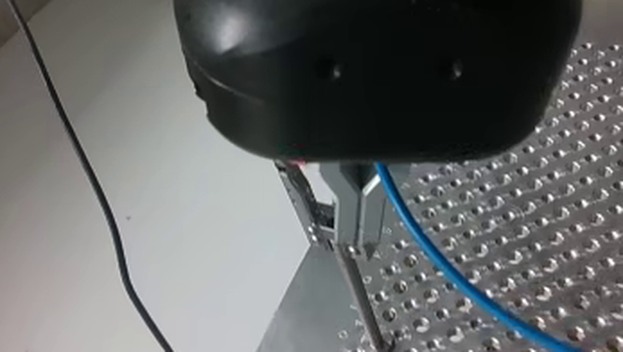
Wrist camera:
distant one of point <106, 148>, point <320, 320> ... Point <106, 148>
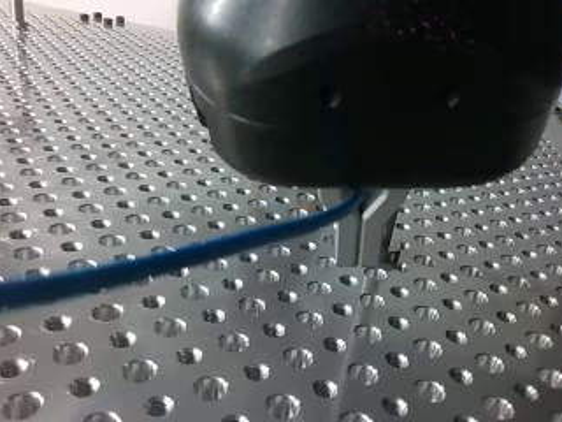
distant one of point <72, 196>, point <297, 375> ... Point <72, 196>
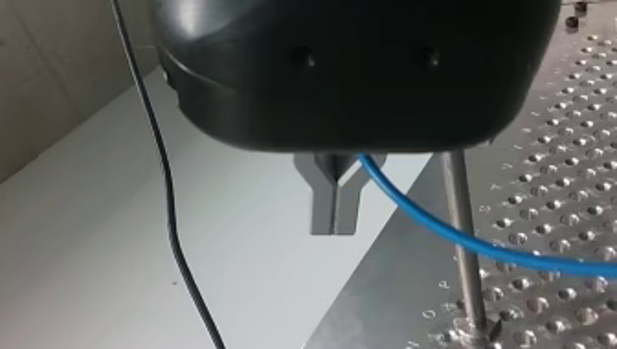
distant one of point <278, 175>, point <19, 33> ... Point <19, 33>
